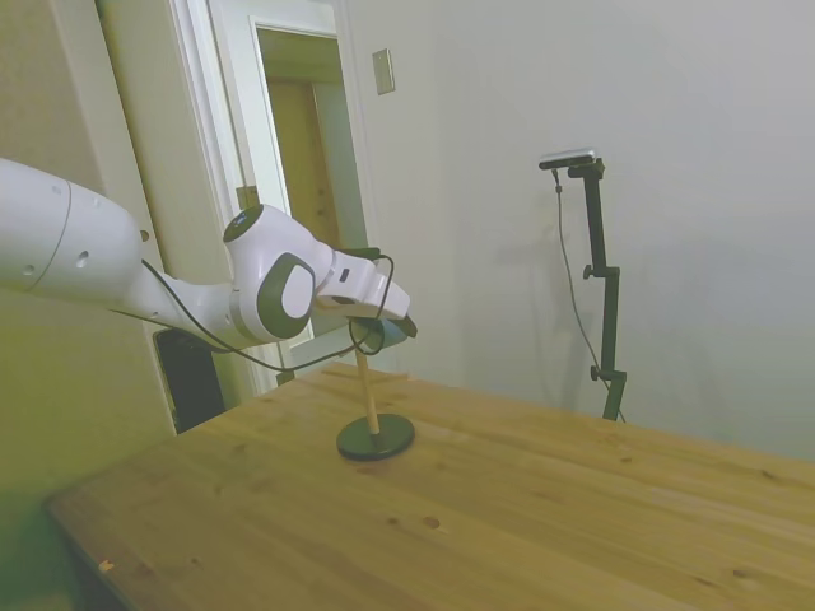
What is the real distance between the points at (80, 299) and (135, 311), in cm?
11.1
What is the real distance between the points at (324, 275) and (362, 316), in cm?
18.6
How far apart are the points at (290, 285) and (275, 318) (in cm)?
4.6
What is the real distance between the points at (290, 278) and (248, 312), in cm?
6.6
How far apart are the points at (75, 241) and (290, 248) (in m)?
0.26
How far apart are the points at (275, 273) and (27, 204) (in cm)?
26.2
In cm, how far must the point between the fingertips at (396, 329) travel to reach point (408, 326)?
6.0
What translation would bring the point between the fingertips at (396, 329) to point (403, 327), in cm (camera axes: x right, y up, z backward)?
1.2, 0.5, 6.3
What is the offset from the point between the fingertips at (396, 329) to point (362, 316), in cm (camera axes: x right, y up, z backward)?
-6.0, 2.3, 1.1
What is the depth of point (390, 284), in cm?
72.6
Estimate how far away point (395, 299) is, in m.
0.73
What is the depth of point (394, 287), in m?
0.73
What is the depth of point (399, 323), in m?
0.81
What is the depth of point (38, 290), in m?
0.45
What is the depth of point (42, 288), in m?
0.44
